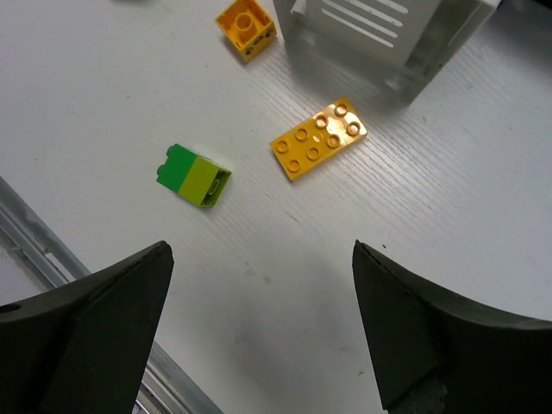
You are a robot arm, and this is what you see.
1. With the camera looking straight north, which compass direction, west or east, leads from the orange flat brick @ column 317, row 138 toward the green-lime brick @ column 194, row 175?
West
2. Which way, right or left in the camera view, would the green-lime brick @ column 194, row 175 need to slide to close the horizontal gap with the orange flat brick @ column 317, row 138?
Right
